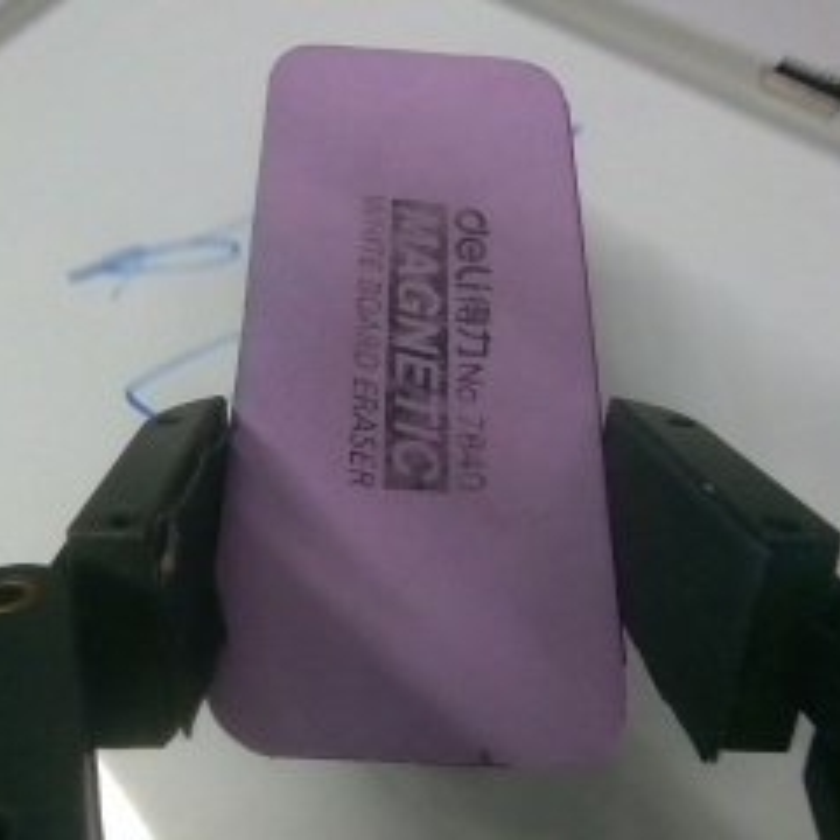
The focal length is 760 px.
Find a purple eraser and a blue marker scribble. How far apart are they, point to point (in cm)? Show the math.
Purple eraser: at (418, 600), depth ≈ 8.8 cm
Blue marker scribble: at (194, 355), depth ≈ 18.2 cm
Offset in the image plane ≈ 5.7 cm
Depth offset = 18.2 - 8.8 = 9.4 cm
Total distance = √(offset in the image plane² + depth offset²) = √(5.7² + 9.4²) = 11.0 cm
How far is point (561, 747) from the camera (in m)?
0.083
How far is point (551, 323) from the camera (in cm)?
10.0
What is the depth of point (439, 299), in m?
0.101
